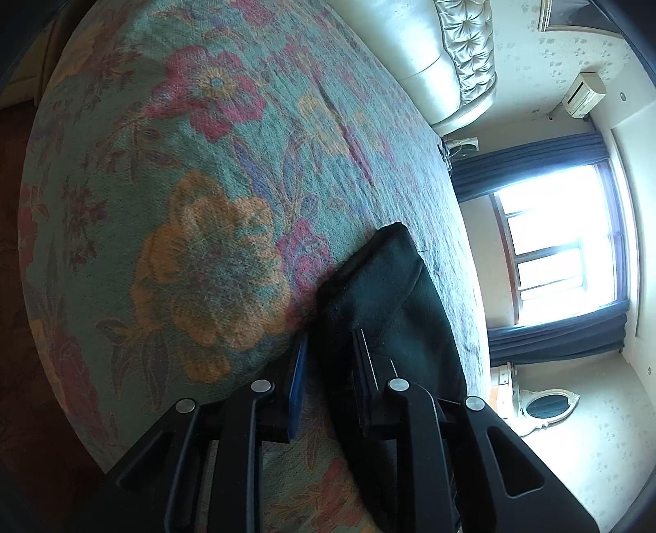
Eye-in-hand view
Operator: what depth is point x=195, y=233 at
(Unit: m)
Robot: 0.09 metres
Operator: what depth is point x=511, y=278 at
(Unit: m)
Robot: 2.69 metres
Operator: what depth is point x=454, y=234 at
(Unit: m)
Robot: 0.75 metres
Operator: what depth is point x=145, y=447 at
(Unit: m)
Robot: 0.04 metres
